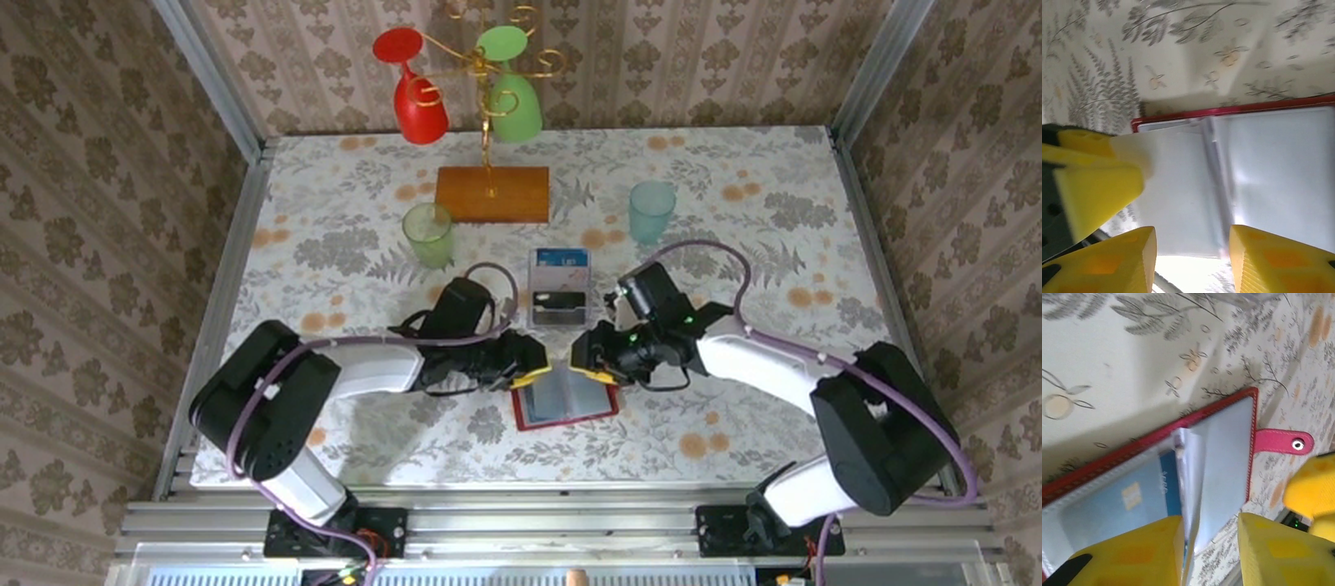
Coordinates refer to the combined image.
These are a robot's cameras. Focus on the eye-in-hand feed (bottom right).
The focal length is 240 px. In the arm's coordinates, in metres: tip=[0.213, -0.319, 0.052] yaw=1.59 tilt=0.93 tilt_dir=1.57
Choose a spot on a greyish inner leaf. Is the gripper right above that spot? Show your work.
Greyish inner leaf: at (1187, 474)
Where the gripper would land: (1154, 494)
Offset right in the image ≈ 0.022 m
Offset up in the image ≈ -0.001 m
Image right, in the arm's axes = (cos(yaw), sin(yaw)) = (cos(1.59), sin(1.59)) = (-0.019, 1.000)
Image up, in the arm's axes = (-sin(yaw), cos(yaw)) = (-1.000, -0.019)
Move = offset right × image right + offset up × image up = 0.022 × (-0.019, 1.000) + (-0.001) × (-1.000, -0.019) = (0.001, 0.022) m
New position = tip + move = (0.213, -0.319) + (0.001, 0.022) = (0.214, -0.297) m
Length of the move = √(0.001² + 0.022²) = 0.022 m
Lined up (within 0.02 m)? 0.022 ≥ 0.02, so no
